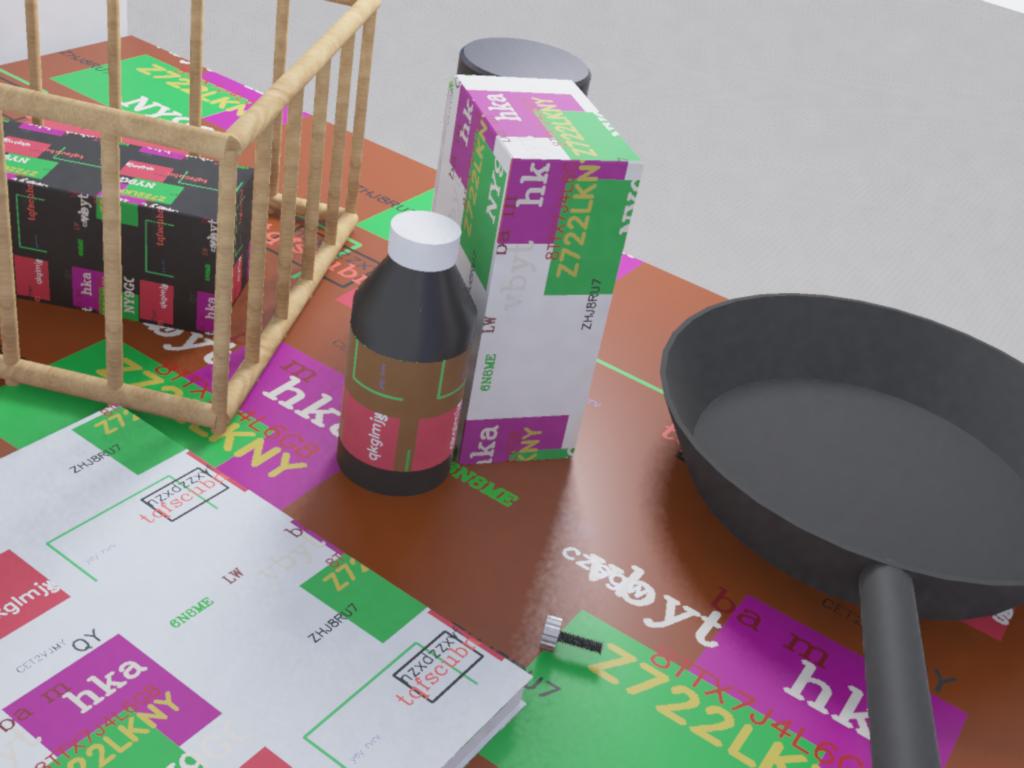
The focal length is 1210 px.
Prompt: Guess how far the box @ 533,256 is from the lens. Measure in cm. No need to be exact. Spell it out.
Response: fifty-three centimetres

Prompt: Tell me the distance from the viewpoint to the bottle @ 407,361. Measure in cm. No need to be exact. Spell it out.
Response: fifty-two centimetres

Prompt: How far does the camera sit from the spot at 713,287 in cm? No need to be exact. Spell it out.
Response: two hundred twenty-six centimetres

